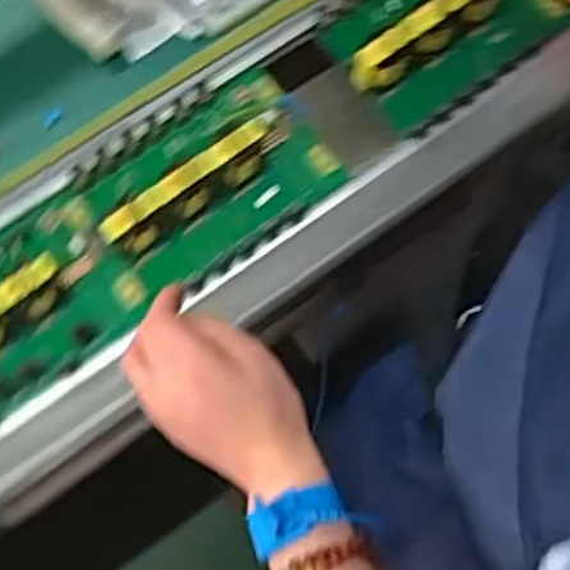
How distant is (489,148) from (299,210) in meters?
0.151

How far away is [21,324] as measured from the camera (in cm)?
62.9

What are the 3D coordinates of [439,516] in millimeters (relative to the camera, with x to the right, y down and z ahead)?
(83, 125, 504)

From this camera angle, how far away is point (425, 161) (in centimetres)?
67.0

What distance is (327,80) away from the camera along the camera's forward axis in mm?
814

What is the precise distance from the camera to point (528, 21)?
0.708m

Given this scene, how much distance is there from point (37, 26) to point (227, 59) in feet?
0.523

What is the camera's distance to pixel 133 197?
616mm

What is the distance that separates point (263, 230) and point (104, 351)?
0.148 metres

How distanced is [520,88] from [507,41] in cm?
5.4

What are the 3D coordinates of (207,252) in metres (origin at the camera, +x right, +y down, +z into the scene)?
(-0.061, -0.026, 0.663)

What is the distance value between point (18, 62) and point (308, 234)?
10.86 inches

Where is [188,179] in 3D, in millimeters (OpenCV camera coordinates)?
(-71, -77, 618)

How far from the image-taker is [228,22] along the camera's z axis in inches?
26.80

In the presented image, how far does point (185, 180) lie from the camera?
2.028 ft

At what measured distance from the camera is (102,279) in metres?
0.649

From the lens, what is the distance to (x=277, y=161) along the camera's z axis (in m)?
0.679
